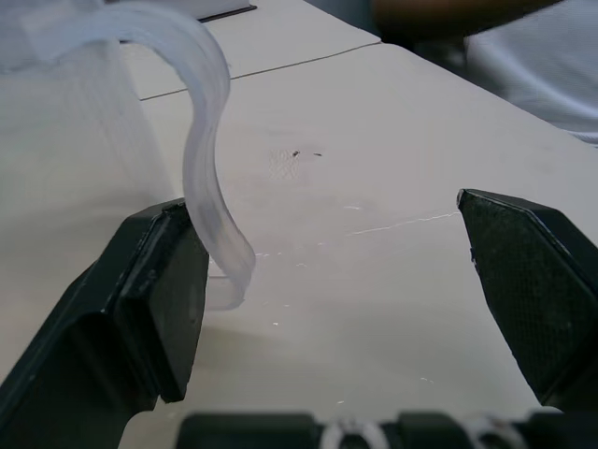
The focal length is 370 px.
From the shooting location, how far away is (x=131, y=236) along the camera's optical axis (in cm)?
6.6

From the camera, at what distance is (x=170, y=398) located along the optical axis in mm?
67

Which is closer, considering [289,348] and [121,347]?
[121,347]

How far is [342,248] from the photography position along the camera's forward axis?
0.153 metres

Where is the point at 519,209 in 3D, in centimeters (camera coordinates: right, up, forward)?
(4.5, 0.2, 7.4)

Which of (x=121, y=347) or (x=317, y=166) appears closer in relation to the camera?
(x=121, y=347)

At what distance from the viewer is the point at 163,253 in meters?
0.065

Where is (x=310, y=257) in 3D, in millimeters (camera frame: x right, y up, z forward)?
(4, -15, 150)

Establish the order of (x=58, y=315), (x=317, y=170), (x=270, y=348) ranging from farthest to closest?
(x=317, y=170), (x=270, y=348), (x=58, y=315)

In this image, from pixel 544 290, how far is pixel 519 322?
1.0cm

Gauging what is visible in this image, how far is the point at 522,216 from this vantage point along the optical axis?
0.072 meters

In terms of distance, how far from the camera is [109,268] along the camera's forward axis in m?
0.060

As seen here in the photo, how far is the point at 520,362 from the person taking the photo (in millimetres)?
71

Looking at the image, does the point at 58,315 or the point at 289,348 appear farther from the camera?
the point at 289,348

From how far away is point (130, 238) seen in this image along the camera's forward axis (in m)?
0.066

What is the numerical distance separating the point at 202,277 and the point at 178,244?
0.041 ft

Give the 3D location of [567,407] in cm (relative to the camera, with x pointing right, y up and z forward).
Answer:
(4.6, -3.2, 6.2)

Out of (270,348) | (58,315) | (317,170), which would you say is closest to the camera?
(58,315)

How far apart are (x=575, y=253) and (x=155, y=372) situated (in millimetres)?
75

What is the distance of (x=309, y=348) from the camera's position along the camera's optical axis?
119 millimetres

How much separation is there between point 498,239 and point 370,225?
0.085 m
